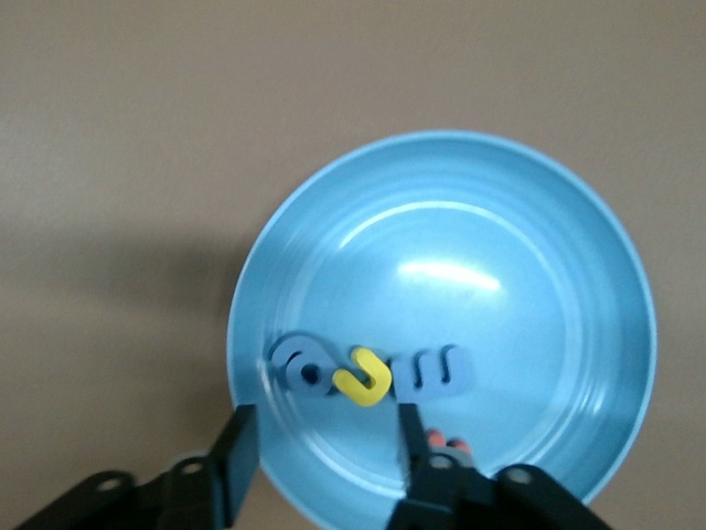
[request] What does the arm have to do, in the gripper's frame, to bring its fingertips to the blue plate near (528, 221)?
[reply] Right: 97 millimetres, up: 76 millimetres, forward: 55 millimetres
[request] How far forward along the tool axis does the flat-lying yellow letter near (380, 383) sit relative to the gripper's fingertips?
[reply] 39 millimetres
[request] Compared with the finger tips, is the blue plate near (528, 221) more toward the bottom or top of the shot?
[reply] Top
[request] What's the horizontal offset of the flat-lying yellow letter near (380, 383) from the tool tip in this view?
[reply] Right: 23 millimetres
